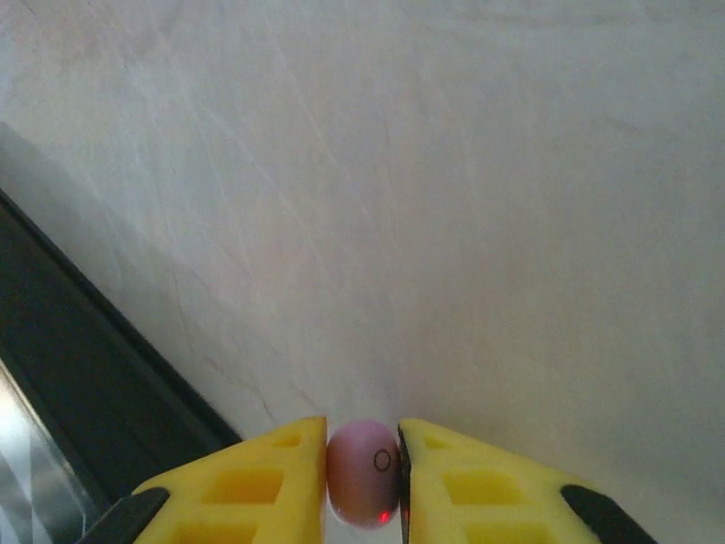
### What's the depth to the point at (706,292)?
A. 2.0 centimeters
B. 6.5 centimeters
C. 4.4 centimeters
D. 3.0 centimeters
B

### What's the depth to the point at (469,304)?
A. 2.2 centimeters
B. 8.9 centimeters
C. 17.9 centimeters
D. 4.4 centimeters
B

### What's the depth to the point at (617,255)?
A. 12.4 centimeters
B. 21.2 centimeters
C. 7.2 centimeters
C

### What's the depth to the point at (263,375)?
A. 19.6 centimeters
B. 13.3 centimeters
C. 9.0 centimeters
B

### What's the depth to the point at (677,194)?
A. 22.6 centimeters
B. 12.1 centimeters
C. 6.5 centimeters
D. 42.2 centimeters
C

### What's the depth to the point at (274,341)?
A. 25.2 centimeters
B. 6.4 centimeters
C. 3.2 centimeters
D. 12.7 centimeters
D

